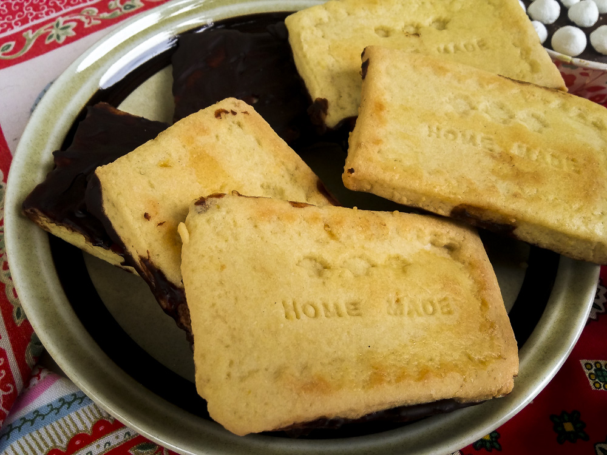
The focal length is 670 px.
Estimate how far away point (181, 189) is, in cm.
16.0
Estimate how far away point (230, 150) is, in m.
0.170
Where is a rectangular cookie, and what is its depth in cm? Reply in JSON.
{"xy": [337, 312], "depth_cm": 14.6}
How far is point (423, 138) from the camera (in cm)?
16.8
